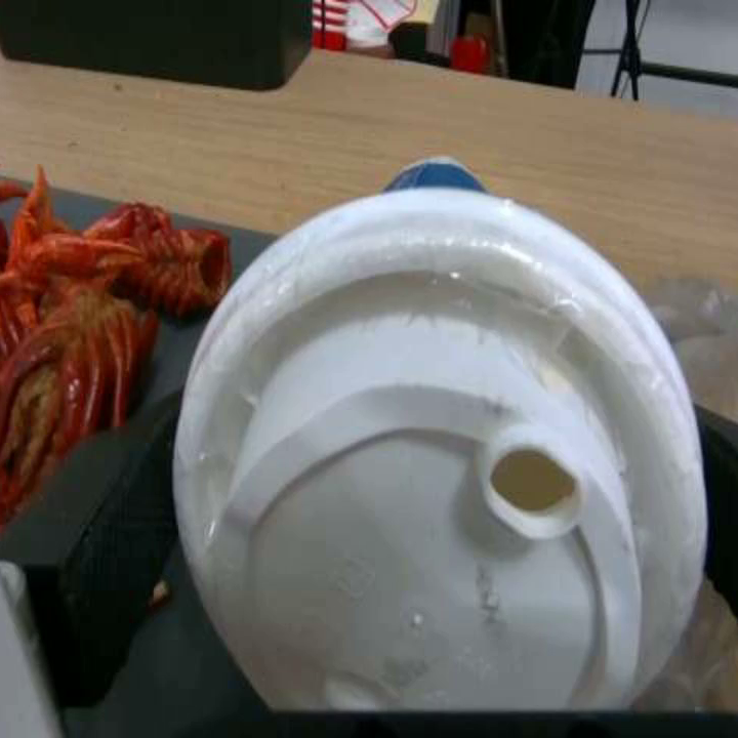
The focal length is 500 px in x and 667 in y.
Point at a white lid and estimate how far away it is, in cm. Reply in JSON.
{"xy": [394, 370], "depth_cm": 6.4}
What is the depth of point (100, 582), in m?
0.075
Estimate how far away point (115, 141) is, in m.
0.302
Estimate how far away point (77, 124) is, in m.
0.314
